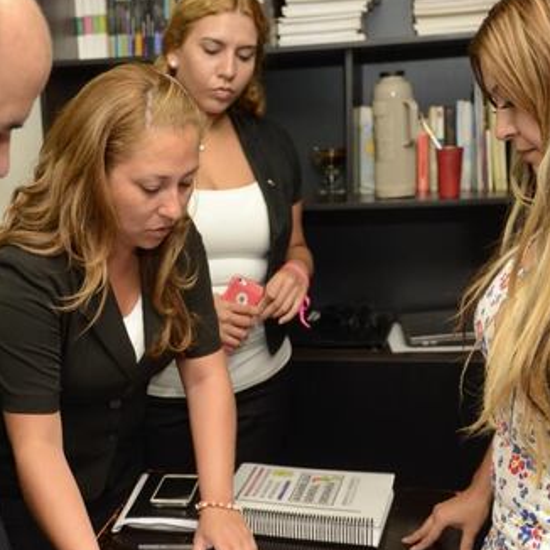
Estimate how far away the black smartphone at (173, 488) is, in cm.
155.9
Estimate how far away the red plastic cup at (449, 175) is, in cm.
273.0
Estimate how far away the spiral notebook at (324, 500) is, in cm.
143.1
